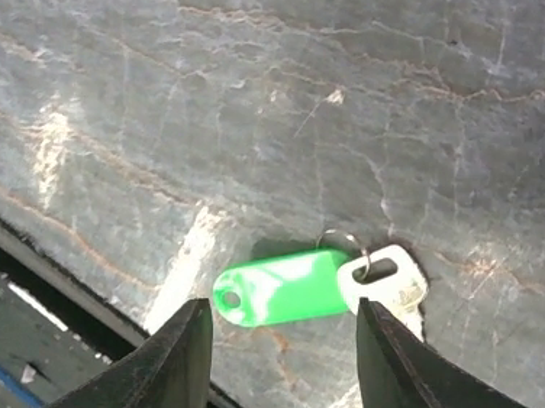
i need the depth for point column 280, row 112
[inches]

6.9 in.

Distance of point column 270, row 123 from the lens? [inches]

7.0 in.

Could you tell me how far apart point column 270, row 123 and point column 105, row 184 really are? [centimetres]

7.1 cm.

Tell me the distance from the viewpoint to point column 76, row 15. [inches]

7.6 in.

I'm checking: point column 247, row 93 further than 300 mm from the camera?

No.

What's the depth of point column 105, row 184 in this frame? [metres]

0.218 m.

